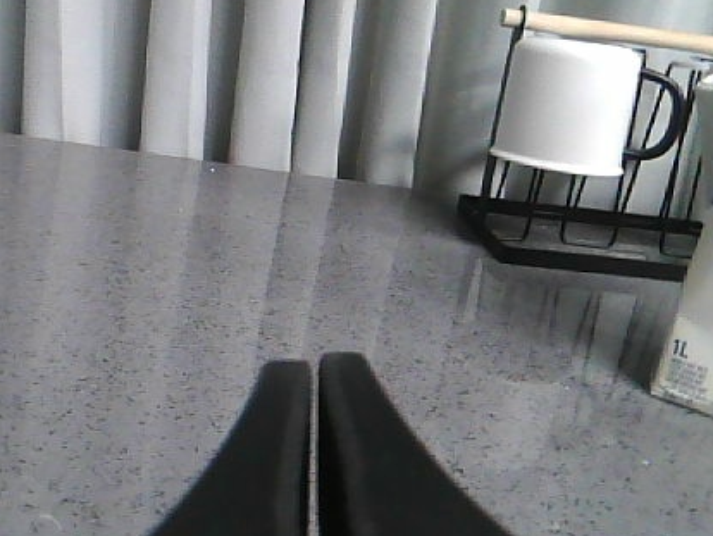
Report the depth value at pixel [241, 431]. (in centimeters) I'd estimate 9.5 centimeters.
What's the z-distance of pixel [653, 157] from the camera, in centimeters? About 61.6 centimeters.
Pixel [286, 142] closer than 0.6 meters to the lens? No
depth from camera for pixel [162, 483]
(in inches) I'd estimate 12.9 inches.
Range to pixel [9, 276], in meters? 0.474 meters, roughly.
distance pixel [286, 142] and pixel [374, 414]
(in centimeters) About 71.2 centimeters apart.
